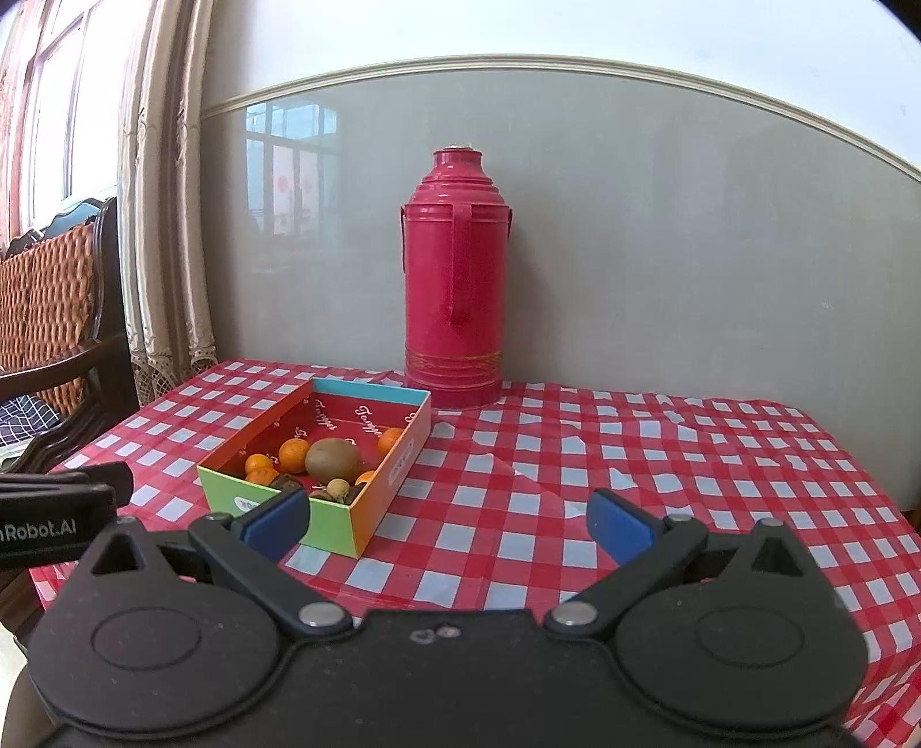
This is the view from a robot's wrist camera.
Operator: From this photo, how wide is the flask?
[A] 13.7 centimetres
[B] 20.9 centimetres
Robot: [A]
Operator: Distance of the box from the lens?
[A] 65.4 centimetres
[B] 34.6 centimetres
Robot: [B]
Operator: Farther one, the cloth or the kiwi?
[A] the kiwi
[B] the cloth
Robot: [B]
